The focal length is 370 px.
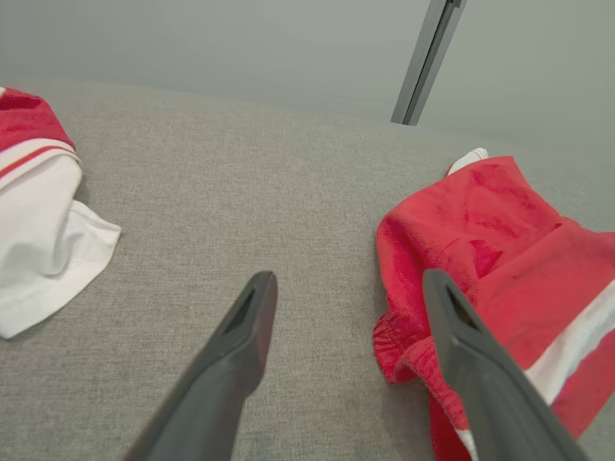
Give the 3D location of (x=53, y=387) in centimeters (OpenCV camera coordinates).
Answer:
(-11.1, 6.9, 17.0)

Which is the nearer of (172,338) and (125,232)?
(172,338)

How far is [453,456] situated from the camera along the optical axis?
16.2 centimetres

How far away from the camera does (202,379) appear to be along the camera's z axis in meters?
0.071

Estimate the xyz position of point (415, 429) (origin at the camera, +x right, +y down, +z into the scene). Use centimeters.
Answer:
(5.5, 10.2, 17.5)

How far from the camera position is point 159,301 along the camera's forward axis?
20.6 cm

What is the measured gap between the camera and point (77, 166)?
246mm

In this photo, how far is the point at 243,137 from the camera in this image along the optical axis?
0.353m

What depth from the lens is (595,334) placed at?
0.171 meters

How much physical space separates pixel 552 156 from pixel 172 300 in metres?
0.514

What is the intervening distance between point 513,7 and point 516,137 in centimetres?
28.7

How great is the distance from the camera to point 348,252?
0.831ft

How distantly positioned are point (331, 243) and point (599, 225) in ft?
0.965

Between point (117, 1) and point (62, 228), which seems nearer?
point (62, 228)

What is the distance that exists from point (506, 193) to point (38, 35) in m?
0.701

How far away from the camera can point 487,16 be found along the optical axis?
2.114 ft

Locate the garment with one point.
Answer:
[517, 247]

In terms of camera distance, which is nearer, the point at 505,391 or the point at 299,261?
the point at 505,391
